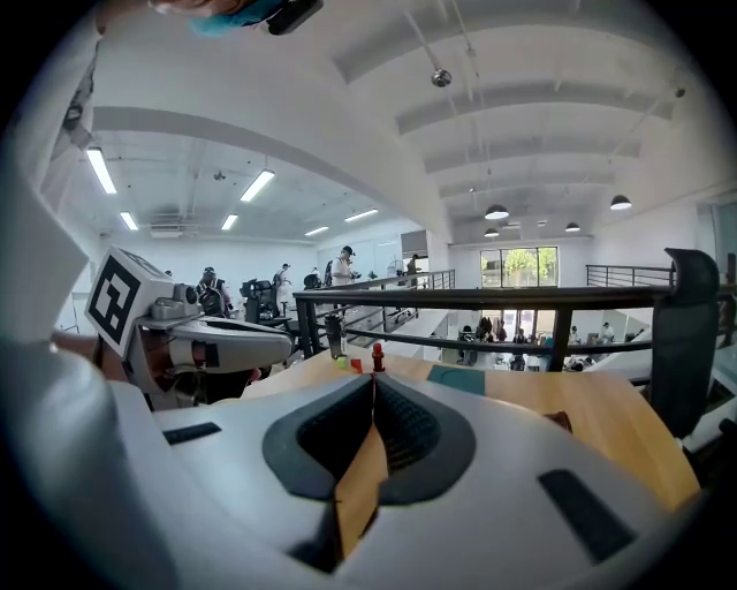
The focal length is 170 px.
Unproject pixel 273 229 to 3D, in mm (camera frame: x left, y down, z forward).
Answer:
(3707, -2206, 5787)

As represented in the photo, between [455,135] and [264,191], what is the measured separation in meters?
4.948

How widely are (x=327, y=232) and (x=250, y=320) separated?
5.678m

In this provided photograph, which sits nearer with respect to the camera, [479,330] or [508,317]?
[508,317]

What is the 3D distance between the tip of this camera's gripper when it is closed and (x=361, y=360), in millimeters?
648

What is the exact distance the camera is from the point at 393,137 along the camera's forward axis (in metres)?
2.524

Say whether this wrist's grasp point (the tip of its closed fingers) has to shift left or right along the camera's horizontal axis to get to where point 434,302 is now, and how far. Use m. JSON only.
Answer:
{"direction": "right", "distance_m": 0.269}

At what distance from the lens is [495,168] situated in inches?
130.06

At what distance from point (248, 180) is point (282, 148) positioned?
353.2 centimetres

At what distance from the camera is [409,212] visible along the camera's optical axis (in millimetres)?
3101

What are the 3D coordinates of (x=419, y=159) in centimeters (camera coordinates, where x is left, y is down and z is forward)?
(-112.8, -311.4, 353.9)

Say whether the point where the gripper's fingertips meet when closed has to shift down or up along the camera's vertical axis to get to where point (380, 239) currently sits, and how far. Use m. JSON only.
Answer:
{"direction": "up", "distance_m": 1.721}

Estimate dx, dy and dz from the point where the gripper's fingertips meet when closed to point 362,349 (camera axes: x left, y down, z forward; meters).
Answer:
(0.044, 0.240, 0.703)

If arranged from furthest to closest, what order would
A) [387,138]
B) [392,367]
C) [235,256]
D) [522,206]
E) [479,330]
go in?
1. [479,330]
2. [235,256]
3. [522,206]
4. [387,138]
5. [392,367]

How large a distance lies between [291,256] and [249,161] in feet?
13.331

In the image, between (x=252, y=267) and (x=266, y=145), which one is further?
(x=252, y=267)

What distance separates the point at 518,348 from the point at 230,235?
290.78 inches

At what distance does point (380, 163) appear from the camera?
7.147ft

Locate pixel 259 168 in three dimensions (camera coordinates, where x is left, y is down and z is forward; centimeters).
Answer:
(254.5, -270.4, 303.2)

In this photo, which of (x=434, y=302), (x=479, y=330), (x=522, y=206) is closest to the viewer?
(x=434, y=302)

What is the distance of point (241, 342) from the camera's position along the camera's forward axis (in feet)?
0.372

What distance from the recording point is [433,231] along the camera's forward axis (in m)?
4.545

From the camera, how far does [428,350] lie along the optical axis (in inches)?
146.58

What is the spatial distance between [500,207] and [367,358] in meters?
3.869

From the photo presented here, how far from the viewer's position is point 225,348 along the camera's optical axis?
10.4cm

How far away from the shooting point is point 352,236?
19.802 feet
